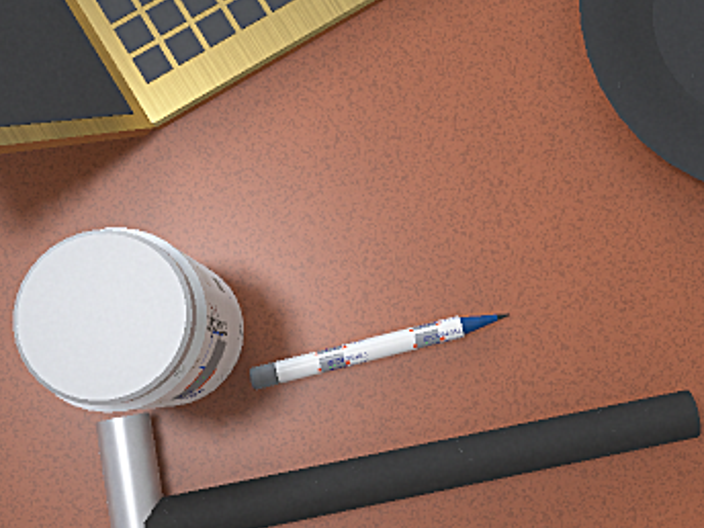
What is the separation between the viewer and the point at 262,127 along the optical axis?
620 mm

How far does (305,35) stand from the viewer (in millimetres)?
612

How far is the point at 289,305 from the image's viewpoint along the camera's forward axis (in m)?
0.610

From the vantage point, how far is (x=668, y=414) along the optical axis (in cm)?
57.3

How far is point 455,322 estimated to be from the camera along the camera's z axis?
0.595 meters
